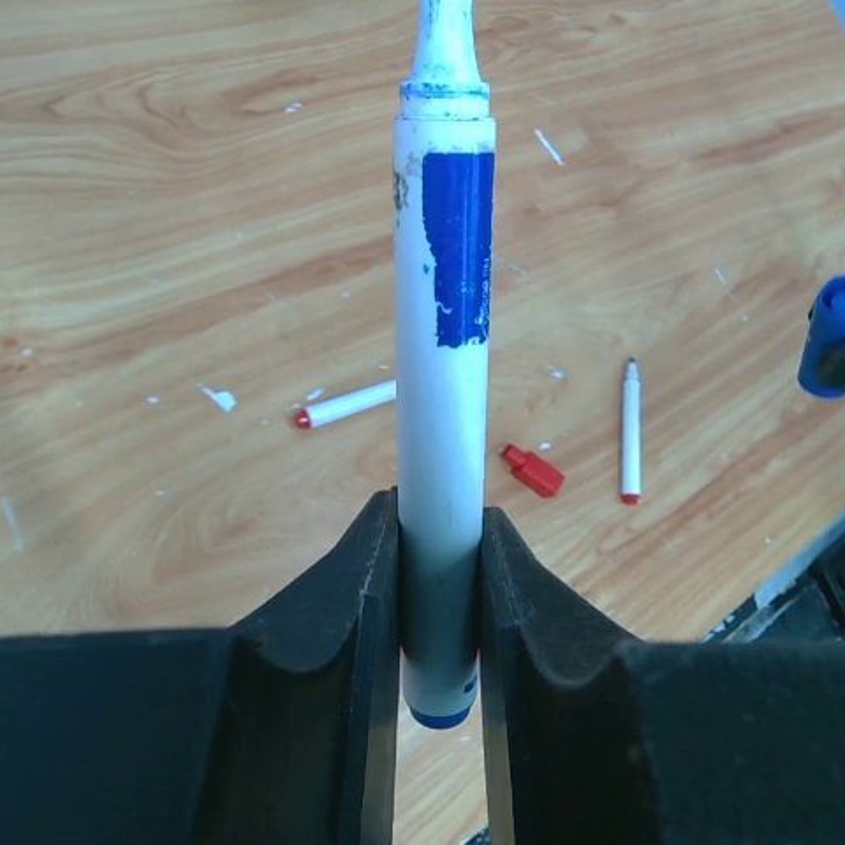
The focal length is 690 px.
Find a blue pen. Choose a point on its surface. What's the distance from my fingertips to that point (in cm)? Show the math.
Where the fingertips would meet: at (442, 514), depth ≈ 14.9 cm
Blue pen: at (444, 352), depth ≈ 10.2 cm
Forward = object depth − fingertip depth = 10.2 − 14.9 = -4.7 cm
Right of the fingertips ≈ 0.1 cm
Down from the fingertips ≈ -3.0 cm
Straight-line distance = √(forward² + right² + down²) = √((-4.7)² + 0.1² + (-3.0)²) = 5.6 cm
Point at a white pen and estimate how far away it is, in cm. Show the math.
Pixel: (439, 458)
Opposite edges: (396, 364), (488, 364)
Span in pixels = 488 − 396 = 92 px
Physical span ≈ 1.4 cm
Distance from the camera = focal length × physical span ÷ span in pixels = 690 × 1.4 ÷ 92 = 10.5 cm
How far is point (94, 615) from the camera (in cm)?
26.5
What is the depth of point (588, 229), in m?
0.416
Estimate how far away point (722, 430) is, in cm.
42.4
